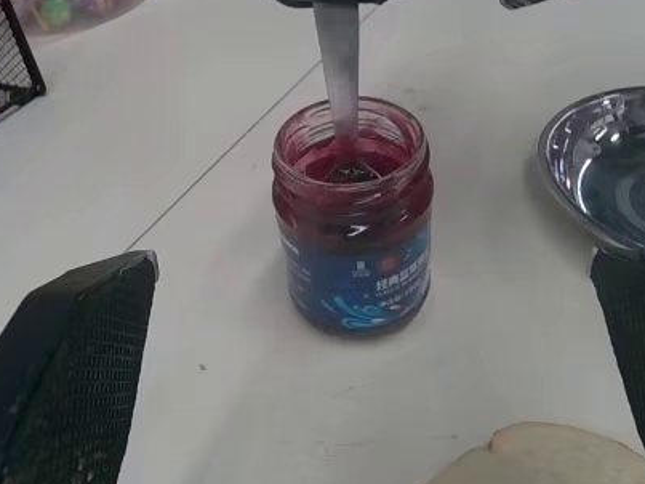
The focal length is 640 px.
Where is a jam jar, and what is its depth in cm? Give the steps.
Location: (352, 237)
Endpoints: (277, 216), (429, 216)
Apparent span = 429 - 277 = 152 px
Actual span ≈ 5.2 cm
Distance from the camera = focal length * actual span / apparent span = 640 * 5.2 / 152 = 21.9 cm
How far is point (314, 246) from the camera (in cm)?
21.6
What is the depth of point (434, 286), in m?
0.263
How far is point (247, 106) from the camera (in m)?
0.389
